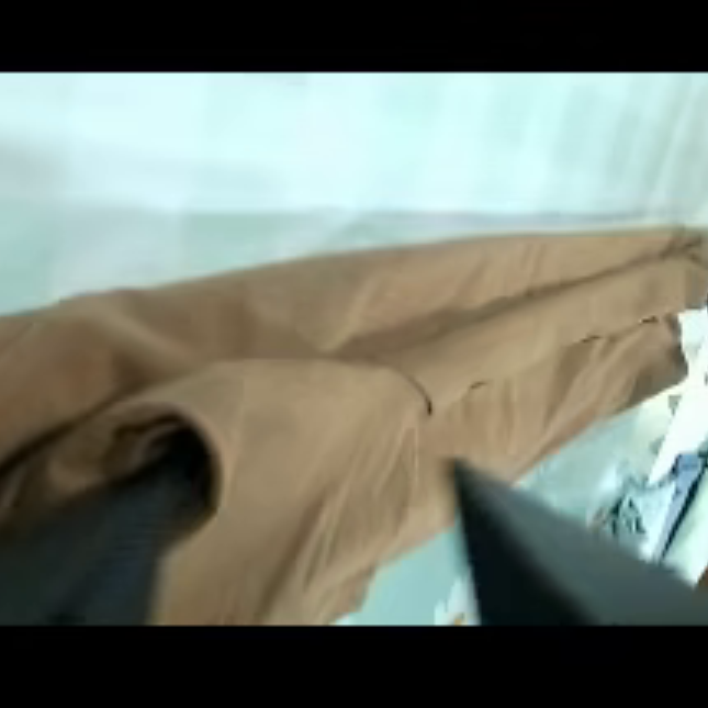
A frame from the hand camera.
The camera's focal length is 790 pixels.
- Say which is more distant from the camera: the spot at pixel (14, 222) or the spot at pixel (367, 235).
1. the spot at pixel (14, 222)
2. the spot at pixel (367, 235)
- 2. the spot at pixel (367, 235)
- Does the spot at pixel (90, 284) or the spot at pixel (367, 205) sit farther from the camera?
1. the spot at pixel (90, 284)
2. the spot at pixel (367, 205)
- 2. the spot at pixel (367, 205)
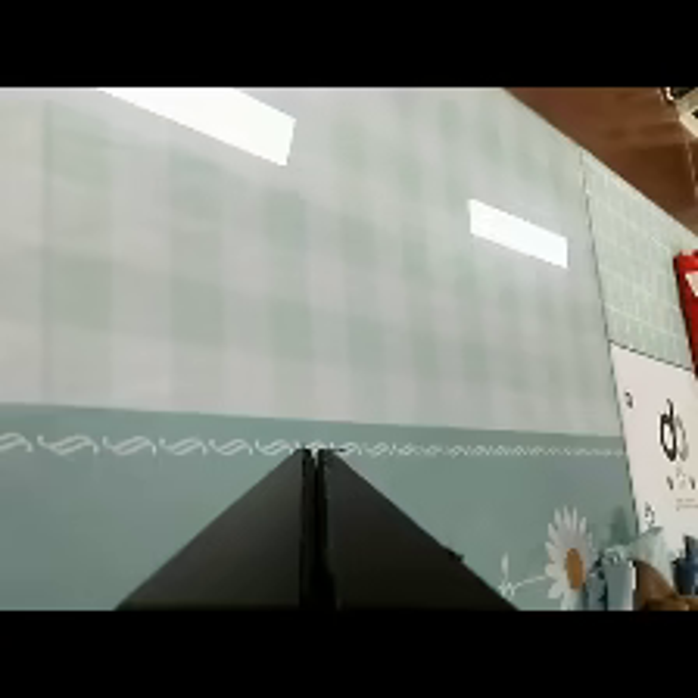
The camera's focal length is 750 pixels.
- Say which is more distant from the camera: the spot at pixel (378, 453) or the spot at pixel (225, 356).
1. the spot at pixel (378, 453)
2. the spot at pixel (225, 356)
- 1. the spot at pixel (378, 453)
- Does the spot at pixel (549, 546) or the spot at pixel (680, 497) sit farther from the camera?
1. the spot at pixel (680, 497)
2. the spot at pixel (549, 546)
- 1. the spot at pixel (680, 497)
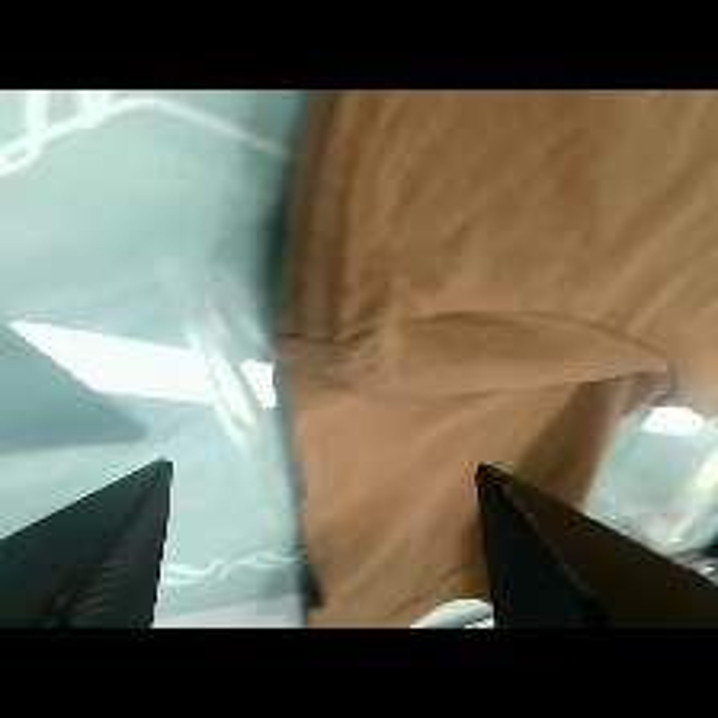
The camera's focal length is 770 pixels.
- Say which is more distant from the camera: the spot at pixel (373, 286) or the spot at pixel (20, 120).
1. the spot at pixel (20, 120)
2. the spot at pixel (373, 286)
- 2. the spot at pixel (373, 286)
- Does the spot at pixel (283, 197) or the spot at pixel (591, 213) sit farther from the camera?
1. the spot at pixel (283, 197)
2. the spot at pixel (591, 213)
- 2. the spot at pixel (591, 213)
